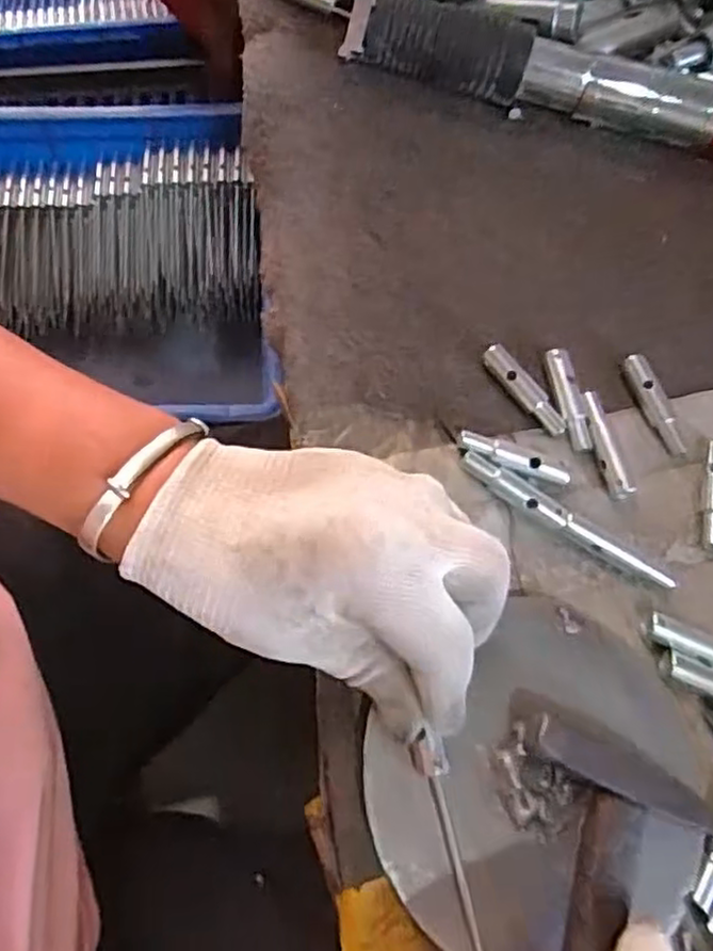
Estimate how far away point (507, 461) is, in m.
0.322
